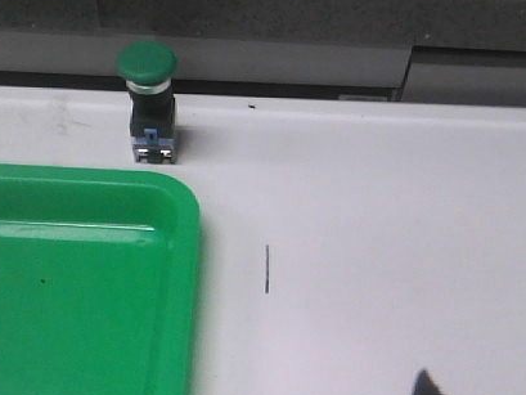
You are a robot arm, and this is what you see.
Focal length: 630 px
Input: How wide does the hand have to open to take the green button located at (147, 62)? Reply in plain English.
Output: About 0.036 meters across.
